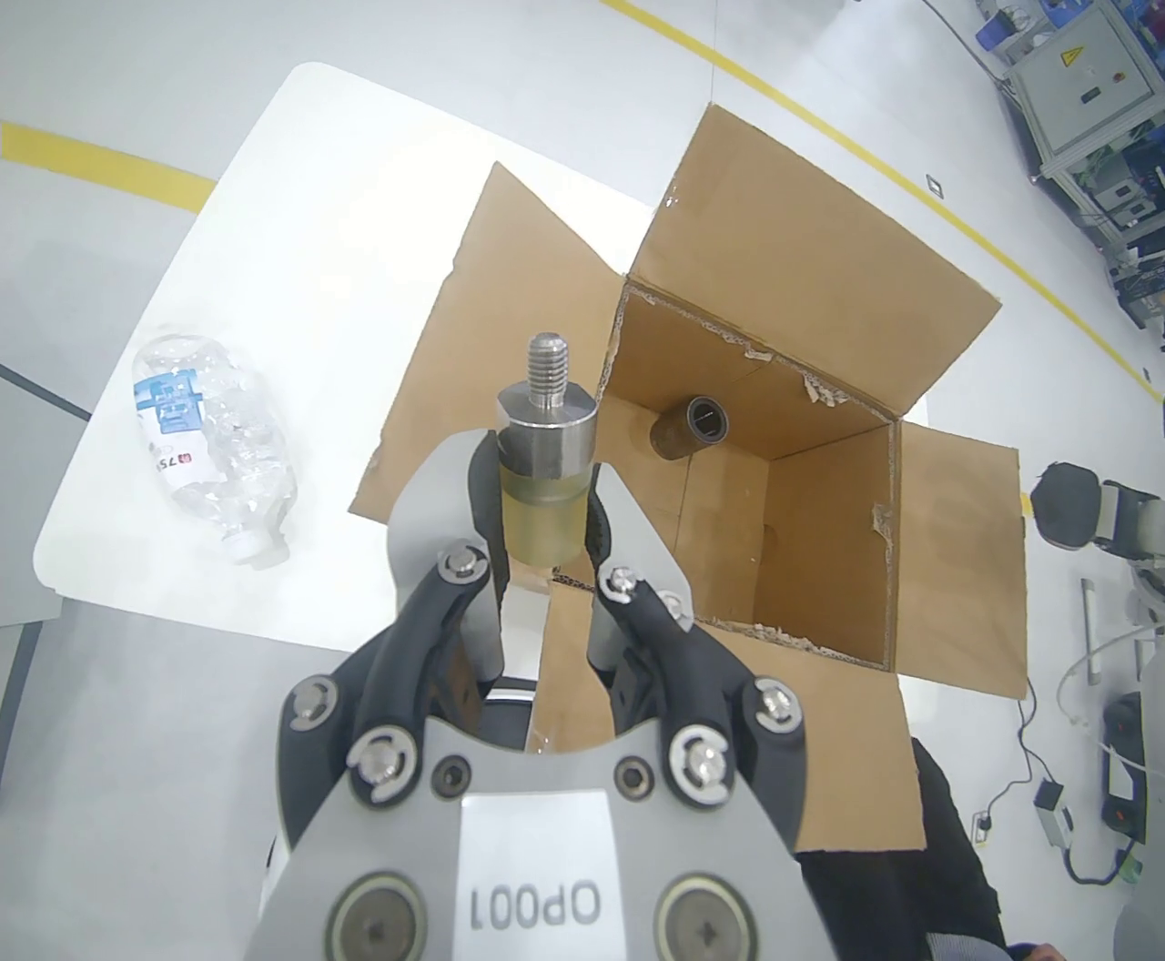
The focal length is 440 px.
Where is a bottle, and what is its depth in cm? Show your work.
Location: (213, 447)
Opposite edges: (179, 334), (259, 569)
Span in pixels = sqrt((259 - 179)**2 + (569 - 334)**2) = 248 px
Actual span ~ 19.3 cm
Distance = focal length * actual span / span in pixels = 440 * 19.3 / 248 = 34.2 cm
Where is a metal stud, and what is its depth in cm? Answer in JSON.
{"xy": [547, 428], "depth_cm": 11.4}
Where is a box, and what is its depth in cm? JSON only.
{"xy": [820, 547], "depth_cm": 43.2}
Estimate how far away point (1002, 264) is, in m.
2.244
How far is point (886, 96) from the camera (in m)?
2.165
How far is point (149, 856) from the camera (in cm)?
70.4
